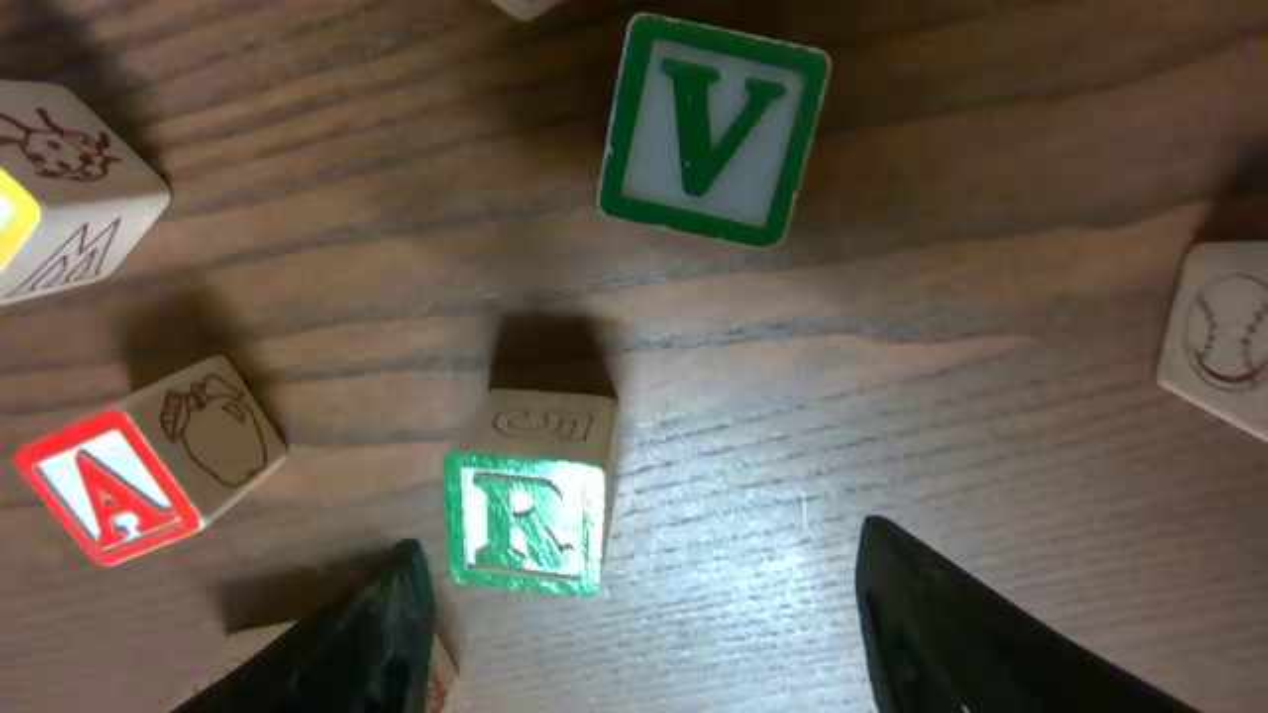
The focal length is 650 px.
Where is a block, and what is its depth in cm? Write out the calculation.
Pixel: (143, 472)
Endpoints: (123, 401), (189, 534)
Size in the image = √((189 − 123)² + (534 − 401)²) = 148 px
Actual size ≈ 2.9 cm
Distance = focal length × actual size / size in the image = 650 × 2.9 / 148 = 12.7 cm
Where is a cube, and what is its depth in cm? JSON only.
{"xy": [535, 454], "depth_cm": 11.8}
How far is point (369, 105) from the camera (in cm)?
12.8
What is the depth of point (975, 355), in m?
0.134
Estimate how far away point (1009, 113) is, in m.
0.119
